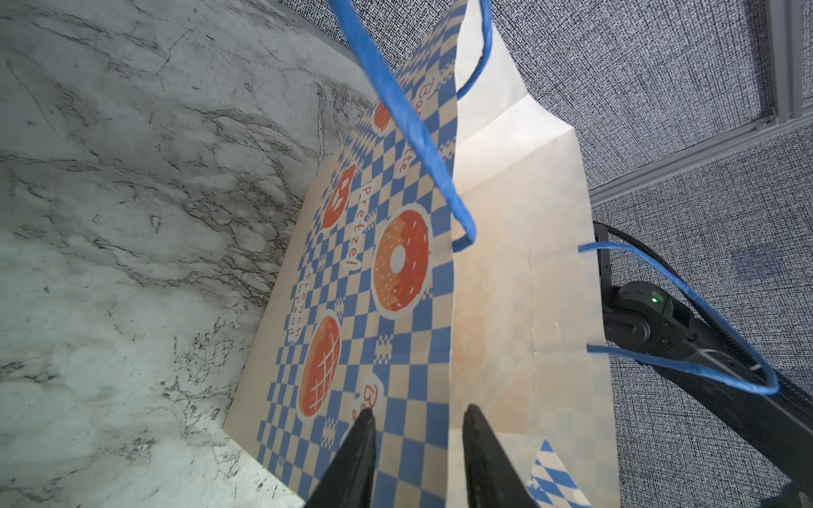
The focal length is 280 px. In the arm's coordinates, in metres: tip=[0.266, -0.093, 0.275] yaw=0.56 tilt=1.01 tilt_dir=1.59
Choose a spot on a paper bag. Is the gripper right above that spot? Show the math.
Paper bag: pixel (351, 348)
Where the gripper would land: (414, 415)
Error right in the picture ≈ -0.001 m
Error up in the picture ≈ 0.022 m
Picture right, in the arm's axes = (cos(yaw), sin(yaw)) = (cos(0.56), sin(0.56)) = (0.847, 0.531)
Picture up, in the arm's axes = (-sin(yaw), cos(yaw)) = (-0.531, 0.847)
Move = error right · picture right + error up · picture up = -0.001 · (0.847, 0.531) + 0.022 · (-0.531, 0.847) = (-0.013, 0.018) m
Goal = tip + move = (0.266, -0.093) + (-0.013, 0.018) = (0.253, -0.075) m
Distance to move = √((-0.013)² + 0.018²) = 0.022 m
Lined up (within 0.02 m)? 0.022 ≥ 0.02, so no
